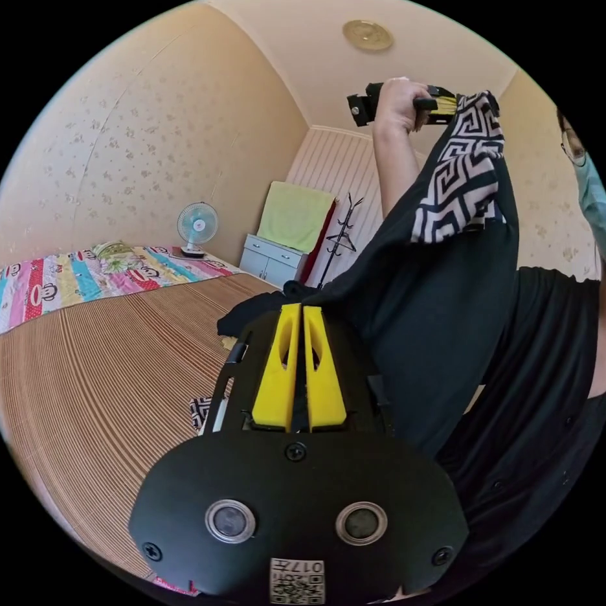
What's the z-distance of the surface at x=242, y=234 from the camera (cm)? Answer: 247 cm
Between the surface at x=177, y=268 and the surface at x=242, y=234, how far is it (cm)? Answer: 145 cm
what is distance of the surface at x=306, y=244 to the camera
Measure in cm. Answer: 249 cm
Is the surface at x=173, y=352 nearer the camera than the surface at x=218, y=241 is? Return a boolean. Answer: true
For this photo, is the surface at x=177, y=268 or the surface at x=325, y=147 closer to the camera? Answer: the surface at x=177, y=268
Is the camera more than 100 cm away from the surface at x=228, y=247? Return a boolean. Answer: true
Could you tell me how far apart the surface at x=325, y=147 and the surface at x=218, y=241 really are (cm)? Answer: 226 cm
